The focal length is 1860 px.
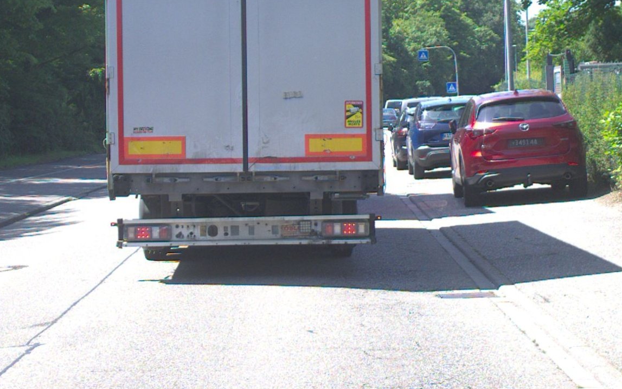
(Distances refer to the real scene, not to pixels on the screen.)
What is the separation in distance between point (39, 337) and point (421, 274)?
5859mm

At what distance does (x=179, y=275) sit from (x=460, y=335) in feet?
16.7

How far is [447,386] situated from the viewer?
1059 centimetres

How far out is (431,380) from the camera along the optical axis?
1078 centimetres

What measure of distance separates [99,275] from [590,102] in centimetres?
1448

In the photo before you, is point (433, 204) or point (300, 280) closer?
point (300, 280)

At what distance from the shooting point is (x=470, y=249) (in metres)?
21.1

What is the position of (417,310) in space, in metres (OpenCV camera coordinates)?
(0.85, 0.92, 14.80)

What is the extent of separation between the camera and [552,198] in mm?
28422

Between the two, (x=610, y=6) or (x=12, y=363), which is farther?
(x=610, y=6)

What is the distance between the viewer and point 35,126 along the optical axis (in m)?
64.3

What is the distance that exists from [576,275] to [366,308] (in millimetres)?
2865

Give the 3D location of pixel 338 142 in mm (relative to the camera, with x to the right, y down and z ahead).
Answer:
(248, -462, 16585)

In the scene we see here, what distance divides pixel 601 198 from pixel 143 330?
15151 mm

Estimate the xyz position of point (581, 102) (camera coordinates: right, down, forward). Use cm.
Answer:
(474, -159, 3258)

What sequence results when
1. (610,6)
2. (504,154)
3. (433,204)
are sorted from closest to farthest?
1. (504,154)
2. (433,204)
3. (610,6)

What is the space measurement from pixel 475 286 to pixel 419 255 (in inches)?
124

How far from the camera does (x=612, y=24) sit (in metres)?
49.3

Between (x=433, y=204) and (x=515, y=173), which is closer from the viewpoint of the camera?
(x=515, y=173)

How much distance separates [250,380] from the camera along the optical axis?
34.8ft

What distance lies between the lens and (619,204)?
25.8 metres

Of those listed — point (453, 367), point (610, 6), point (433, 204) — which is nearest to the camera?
point (453, 367)

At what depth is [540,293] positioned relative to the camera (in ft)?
52.2
